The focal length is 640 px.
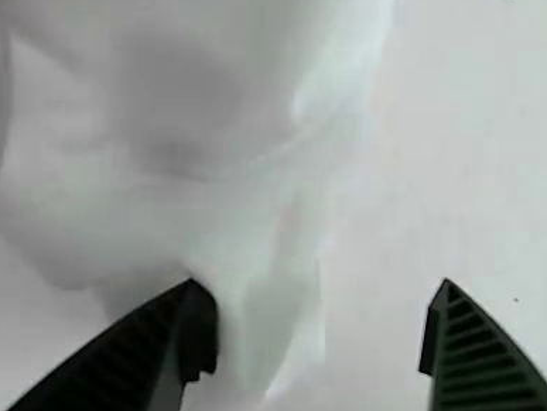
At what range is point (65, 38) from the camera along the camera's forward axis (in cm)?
10.9

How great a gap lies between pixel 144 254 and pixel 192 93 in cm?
3.6

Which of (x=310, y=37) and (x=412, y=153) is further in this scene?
(x=412, y=153)

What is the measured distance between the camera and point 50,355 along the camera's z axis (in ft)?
0.554

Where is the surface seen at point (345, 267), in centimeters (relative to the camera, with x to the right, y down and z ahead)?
(1.8, 1.6, 16.0)

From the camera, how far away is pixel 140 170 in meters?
0.114

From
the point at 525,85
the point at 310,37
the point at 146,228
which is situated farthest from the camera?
the point at 525,85

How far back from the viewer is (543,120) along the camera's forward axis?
5.87 inches

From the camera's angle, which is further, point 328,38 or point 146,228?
point 146,228

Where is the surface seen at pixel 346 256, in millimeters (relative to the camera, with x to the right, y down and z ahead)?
(18, 13, 159)

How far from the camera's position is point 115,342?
0.352 ft

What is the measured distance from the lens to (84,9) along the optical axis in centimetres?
10.3

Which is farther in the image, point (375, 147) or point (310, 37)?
point (375, 147)

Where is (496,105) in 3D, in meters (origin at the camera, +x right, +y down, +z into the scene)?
(0.051, -0.023, 0.148)

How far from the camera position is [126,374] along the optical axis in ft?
0.329

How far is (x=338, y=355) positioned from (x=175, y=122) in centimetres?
8.7

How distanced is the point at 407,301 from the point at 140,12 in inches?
3.92

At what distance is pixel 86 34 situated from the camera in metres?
0.106

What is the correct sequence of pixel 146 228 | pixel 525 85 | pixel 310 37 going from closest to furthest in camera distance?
pixel 310 37
pixel 146 228
pixel 525 85

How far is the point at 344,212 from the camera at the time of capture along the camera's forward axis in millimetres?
156

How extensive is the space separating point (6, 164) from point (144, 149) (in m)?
0.025

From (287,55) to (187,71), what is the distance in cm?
1.7
